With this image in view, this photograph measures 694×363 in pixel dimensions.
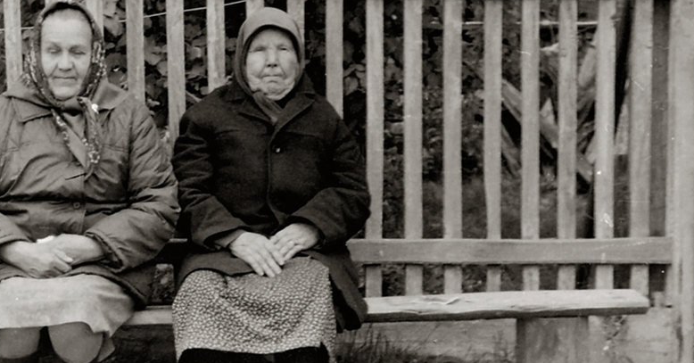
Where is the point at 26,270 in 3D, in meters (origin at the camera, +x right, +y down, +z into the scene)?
(-1.04, 0.29, 2.85)

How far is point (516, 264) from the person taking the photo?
3.49 m

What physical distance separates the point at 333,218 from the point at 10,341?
3.71 feet

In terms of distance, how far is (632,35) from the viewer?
3.53m

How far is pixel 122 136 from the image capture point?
307 centimetres

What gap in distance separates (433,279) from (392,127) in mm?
736

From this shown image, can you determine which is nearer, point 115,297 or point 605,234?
point 115,297

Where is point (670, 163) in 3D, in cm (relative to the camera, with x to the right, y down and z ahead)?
(124, -7, 352)

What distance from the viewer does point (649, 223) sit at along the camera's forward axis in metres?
3.61

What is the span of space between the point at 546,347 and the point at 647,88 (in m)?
1.06

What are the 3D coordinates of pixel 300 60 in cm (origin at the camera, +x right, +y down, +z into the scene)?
(-17, -45, 326)

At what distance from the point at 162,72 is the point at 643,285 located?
2080mm

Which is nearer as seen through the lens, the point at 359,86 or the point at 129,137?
the point at 129,137

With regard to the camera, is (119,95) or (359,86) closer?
(119,95)

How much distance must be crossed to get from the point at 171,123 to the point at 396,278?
1.45 meters

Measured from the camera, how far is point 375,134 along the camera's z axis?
3.42 m

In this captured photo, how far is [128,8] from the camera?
3.28 meters

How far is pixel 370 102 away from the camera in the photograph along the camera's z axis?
3.41m

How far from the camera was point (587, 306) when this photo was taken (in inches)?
131

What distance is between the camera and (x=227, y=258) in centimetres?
301

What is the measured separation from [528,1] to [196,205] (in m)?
1.47
